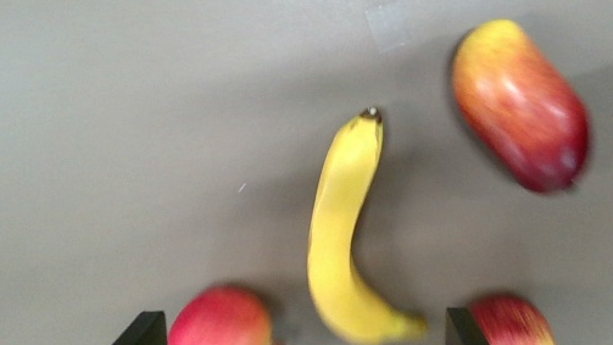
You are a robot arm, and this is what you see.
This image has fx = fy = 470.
Q1. Can you confirm the jaws are lined up with the banana to within 4 centimetres? Return a boolean.
A1. False

Q2. In the gripper's camera frame: up or down to point at the red-yellow mango-like fruit seen at (518, 103)?
A2. Up

Q3. Give me the fingertip distance to the small red apple seen at (219, 338).
A3. Around 19.8 centimetres

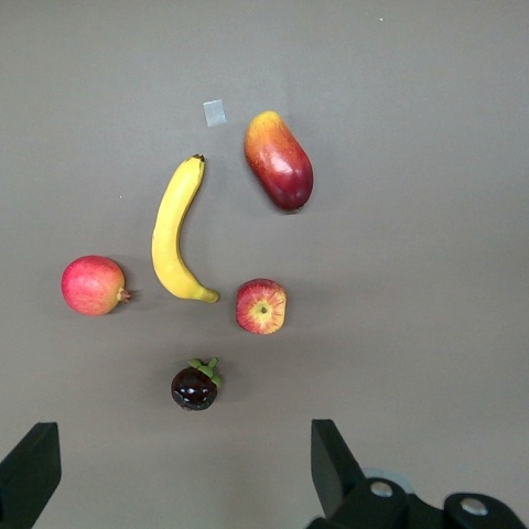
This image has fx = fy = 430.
Q4. Can you confirm the jaws are lined up with the banana to within 2.4 centimetres? Return a boolean.
A4. False

Q5. In the gripper's camera frame: up or down to point at the red-yellow mango-like fruit seen at (276, 157)?
A5. Up

Q6. Give me the fingertip distance to the small red apple seen at (261, 298).
A6. Around 35.3 centimetres

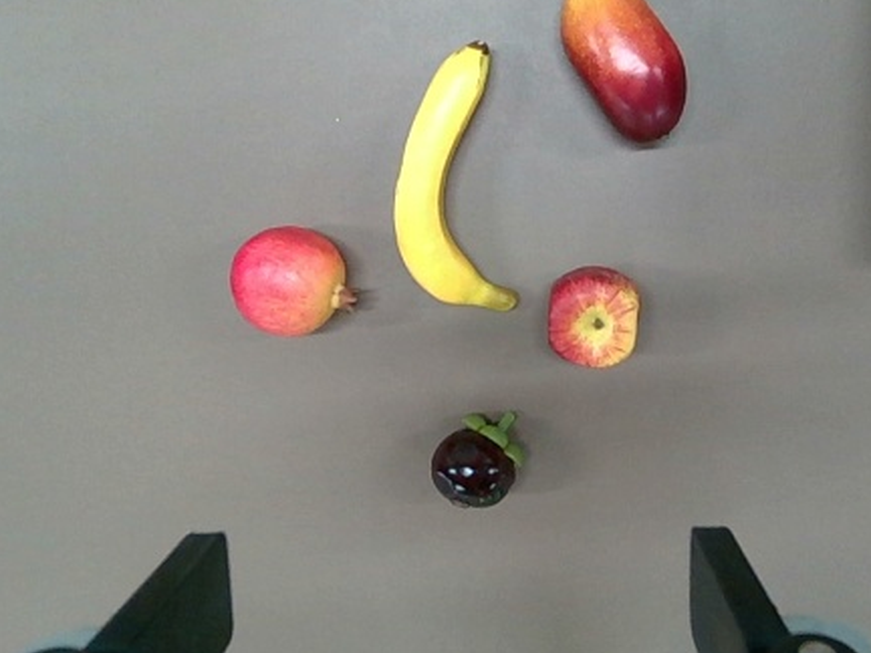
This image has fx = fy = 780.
Q7. Can you confirm the jaws are lined up with the banana to within 4 centimetres? Return a boolean.
A7. False

Q8. In the gripper's camera frame: up or down to point at the red-yellow mango-like fruit seen at (621, 51)?
A8. Up

Q9. Give me the fingertip distance to the small red apple seen at (591, 299).
A9. Around 35.7 centimetres

